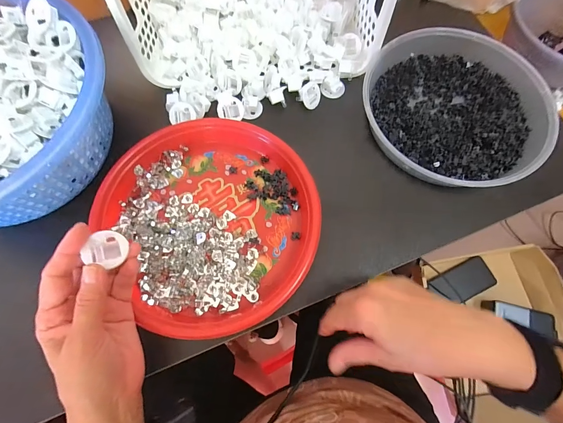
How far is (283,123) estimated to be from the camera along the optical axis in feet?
1.291

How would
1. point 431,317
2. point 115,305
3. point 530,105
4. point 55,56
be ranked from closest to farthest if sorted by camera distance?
1. point 431,317
2. point 115,305
3. point 55,56
4. point 530,105

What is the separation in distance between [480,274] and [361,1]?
2.175ft

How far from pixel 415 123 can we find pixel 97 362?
41.6 cm

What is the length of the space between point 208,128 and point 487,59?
15.39 inches

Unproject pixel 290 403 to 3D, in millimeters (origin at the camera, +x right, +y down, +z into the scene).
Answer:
(12, 238, 363)

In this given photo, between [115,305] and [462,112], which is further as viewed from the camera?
[462,112]

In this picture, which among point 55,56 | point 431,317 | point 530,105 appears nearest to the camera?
point 431,317

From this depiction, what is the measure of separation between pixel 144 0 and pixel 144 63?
8.1cm

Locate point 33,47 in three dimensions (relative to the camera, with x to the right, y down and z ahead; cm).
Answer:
(-25.0, -16.5, 29.5)

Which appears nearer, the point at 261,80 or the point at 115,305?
the point at 115,305

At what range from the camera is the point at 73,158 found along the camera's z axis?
29.4 cm

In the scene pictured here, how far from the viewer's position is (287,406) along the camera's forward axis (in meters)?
0.360

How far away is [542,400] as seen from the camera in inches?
8.10

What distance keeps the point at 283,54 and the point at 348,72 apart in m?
0.092

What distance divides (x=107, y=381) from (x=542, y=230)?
1505mm

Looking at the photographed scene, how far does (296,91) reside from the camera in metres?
0.394

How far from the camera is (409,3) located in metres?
0.481

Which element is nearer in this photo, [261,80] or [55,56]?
[55,56]

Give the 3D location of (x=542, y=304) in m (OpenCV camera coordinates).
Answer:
(0.615, 0.218, 0.689)

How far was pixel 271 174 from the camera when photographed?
35.7 cm

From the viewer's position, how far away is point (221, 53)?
0.385 m

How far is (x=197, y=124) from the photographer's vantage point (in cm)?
36.4
